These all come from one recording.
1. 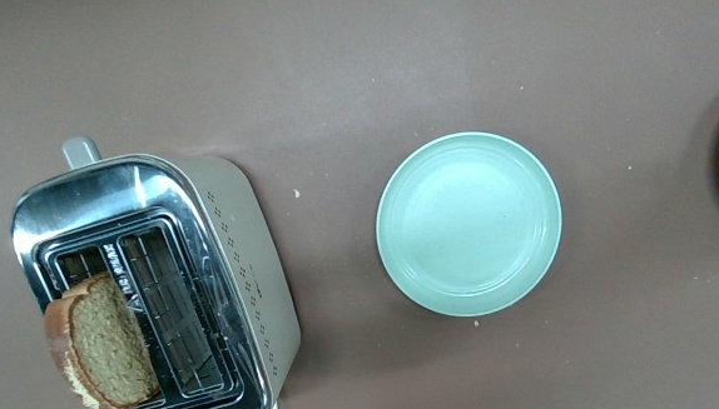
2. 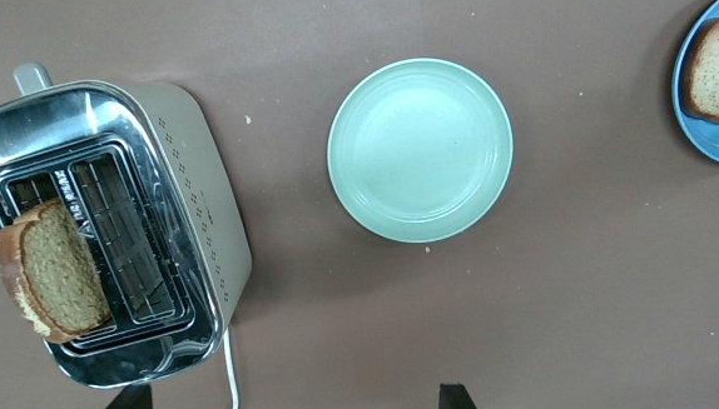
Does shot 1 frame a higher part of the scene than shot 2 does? Yes.
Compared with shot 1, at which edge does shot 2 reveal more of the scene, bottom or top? Bottom.
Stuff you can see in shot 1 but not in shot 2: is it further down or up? Up.
